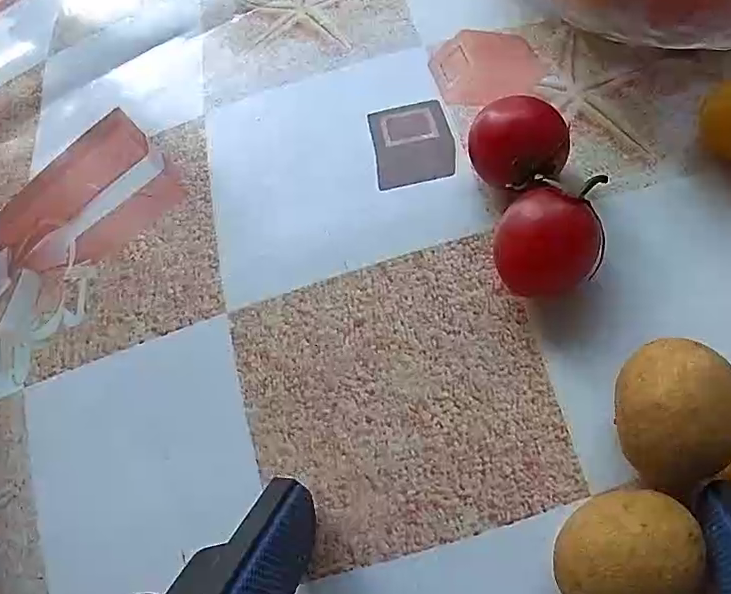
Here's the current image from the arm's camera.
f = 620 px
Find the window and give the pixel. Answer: Not visible.
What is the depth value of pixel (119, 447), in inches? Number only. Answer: 5.5
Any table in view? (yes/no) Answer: Yes.
